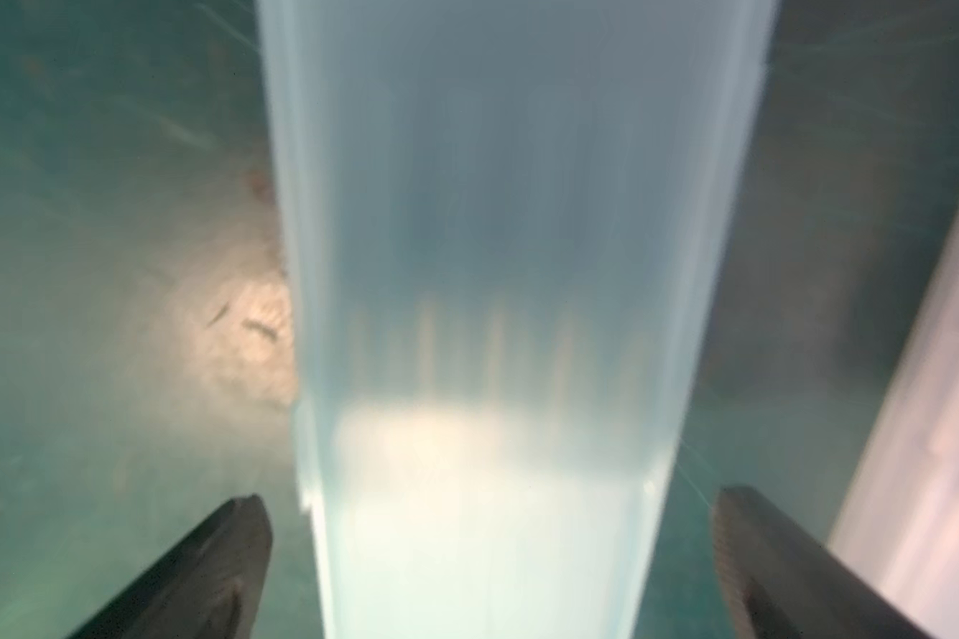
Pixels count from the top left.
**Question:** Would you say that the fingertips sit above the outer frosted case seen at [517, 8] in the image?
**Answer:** No.

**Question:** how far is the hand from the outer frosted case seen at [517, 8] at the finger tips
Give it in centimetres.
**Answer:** The gap is 9.1 cm.

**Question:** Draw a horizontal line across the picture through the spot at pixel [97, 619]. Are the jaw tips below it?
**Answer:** No.

